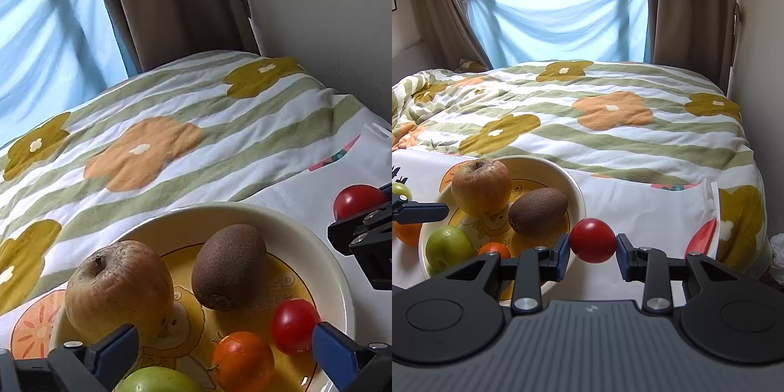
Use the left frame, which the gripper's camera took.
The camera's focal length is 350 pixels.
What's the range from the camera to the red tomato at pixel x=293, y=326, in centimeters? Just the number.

17.6

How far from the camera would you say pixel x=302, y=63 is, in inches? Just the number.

43.1

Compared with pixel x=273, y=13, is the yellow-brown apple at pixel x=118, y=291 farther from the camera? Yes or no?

No.

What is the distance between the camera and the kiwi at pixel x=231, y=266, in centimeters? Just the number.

20.7

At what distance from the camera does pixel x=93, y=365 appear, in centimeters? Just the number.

10.1

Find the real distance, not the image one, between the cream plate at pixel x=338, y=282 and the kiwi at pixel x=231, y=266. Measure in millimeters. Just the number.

66

